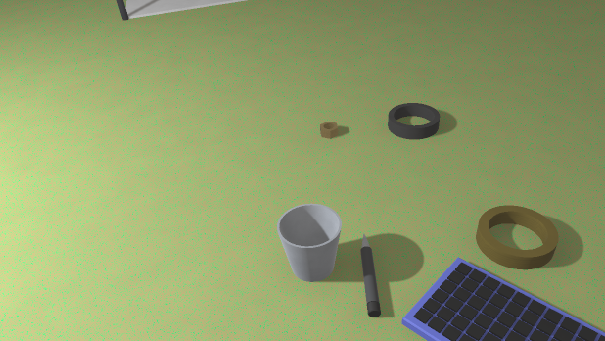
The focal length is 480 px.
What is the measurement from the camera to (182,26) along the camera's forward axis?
58.10 inches

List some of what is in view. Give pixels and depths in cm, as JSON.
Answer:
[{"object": "nut", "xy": [329, 129], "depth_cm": 91.2}, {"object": "marker", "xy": [370, 279], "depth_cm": 61.5}]

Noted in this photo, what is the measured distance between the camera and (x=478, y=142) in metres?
0.871

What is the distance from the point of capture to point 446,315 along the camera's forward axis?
1.843ft

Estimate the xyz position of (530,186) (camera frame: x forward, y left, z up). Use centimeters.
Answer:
(76.2, -36.3, -2.6)

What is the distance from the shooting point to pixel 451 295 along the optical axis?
0.588 m

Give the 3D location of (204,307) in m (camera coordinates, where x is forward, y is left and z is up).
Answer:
(0.620, 0.127, -0.177)

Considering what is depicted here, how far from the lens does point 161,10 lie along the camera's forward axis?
5.239 feet

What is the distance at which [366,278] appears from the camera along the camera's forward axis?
2.029 ft

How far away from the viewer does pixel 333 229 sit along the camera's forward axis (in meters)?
0.643

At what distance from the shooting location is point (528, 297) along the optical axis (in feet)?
1.879

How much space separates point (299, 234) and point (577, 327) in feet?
1.154
